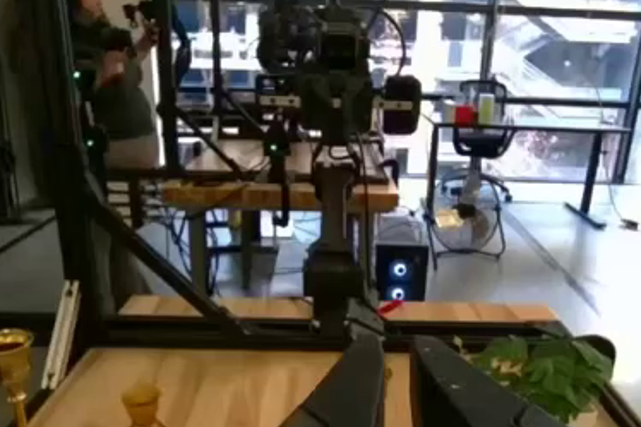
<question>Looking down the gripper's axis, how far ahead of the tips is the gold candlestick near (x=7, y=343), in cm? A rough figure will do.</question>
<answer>The gold candlestick near (x=7, y=343) is 22cm ahead.</answer>
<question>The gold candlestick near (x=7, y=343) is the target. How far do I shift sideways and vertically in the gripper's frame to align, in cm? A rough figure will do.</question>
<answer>You'd move 24cm left and 12cm down.</answer>
